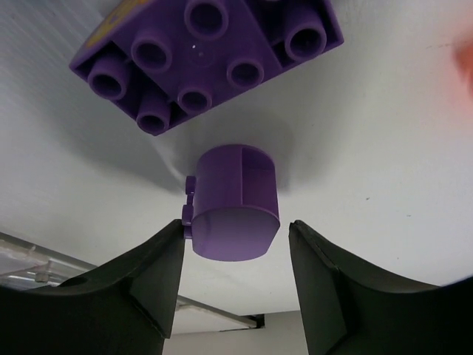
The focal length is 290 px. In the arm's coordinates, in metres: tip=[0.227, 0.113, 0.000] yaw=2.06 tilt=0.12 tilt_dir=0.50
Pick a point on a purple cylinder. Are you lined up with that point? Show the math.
Purple cylinder: pixel (235, 196)
Where the gripper would land: (236, 223)
Offset right in the picture ≈ 0.000 m
Offset up in the picture ≈ 0.038 m
Picture right, in the arm's axes = (cos(yaw), sin(yaw)) = (cos(2.06), sin(2.06)) = (-0.470, 0.883)
Picture up, in the arm's axes = (-sin(yaw), cos(yaw)) = (-0.883, -0.470)
Move = offset right × picture right + offset up × picture up = 0.000 × (-0.470, 0.883) + 0.038 × (-0.883, -0.470) = (-0.034, -0.018) m
Target = tip + move = (0.227, 0.113) + (-0.034, -0.018) = (0.193, 0.095) m
Distance to move = √((-0.034)² + (-0.018)²) = 0.038 m
Lined up (within 0.02 m)? 0.038 ≥ 0.02, so no
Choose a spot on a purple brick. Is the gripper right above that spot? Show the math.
Purple brick: pixel (211, 55)
Where the gripper would land: (236, 223)
Offset right in the picture ≈ -0.005 m
Offset up in the picture ≈ 0.095 m
Picture right, in the arm's axes = (cos(yaw), sin(yaw)) = (cos(2.06), sin(2.06)) = (-0.470, 0.883)
Picture up, in the arm's axes = (-sin(yaw), cos(yaw)) = (-0.883, -0.470)
Move = offset right × picture right + offset up × picture up = -0.005 × (-0.470, 0.883) + 0.095 × (-0.883, -0.470) = (-0.082, -0.049) m
Target = tip + move = (0.227, 0.113) + (-0.082, -0.049) = (0.145, 0.064) m
Distance to move = √((-0.082)² + (-0.049)²) = 0.096 m
Lined up (within 0.02 m)? 0.096 ≥ 0.02, so no
